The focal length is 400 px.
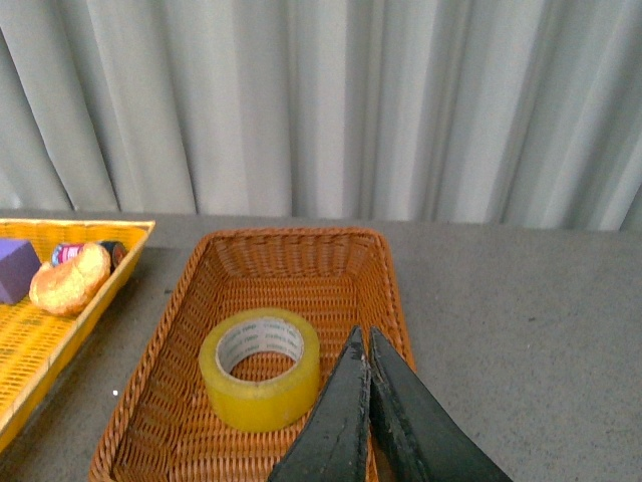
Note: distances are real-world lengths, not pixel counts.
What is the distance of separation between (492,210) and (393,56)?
0.306 metres

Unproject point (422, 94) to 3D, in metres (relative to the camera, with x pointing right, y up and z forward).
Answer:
(0.149, 0.223, 0.588)

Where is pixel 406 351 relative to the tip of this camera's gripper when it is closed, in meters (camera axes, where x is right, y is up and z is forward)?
(0.070, -0.075, 0.266)

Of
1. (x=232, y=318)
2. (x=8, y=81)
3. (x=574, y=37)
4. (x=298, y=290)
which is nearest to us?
(x=232, y=318)

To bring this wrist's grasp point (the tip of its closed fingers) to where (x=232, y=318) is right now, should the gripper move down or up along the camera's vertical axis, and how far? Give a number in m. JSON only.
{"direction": "down", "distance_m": 0.051}

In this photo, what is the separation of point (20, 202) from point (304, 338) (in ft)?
2.191

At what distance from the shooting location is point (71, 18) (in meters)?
0.565

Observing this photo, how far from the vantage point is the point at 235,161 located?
65.7cm

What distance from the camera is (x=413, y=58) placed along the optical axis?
56.9 cm

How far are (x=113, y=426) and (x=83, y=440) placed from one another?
99 mm

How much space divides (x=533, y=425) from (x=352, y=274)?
0.262 m

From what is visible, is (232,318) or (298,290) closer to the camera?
(232,318)

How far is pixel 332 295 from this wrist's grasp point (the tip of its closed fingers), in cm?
40.6

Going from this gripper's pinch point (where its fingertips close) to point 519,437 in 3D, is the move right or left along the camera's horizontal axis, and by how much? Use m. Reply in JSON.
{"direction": "right", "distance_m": 0.172}

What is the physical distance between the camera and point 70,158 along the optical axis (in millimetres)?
651

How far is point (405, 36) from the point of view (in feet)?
1.841

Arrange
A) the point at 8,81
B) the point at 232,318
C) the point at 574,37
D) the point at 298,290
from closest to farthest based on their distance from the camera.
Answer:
the point at 232,318 < the point at 298,290 < the point at 574,37 < the point at 8,81

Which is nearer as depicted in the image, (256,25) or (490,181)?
(256,25)

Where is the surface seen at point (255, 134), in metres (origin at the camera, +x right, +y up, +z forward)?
(-0.104, 0.174, 0.622)

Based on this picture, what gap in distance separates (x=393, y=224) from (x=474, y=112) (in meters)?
0.218

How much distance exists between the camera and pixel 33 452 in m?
0.351

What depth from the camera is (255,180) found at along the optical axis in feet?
2.197

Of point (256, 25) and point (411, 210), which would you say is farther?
point (411, 210)

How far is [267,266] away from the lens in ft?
1.769

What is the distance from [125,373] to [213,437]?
0.453ft

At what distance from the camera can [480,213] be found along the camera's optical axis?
68.8 centimetres

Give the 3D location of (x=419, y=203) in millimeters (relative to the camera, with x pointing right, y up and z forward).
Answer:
(172, 74, 699)
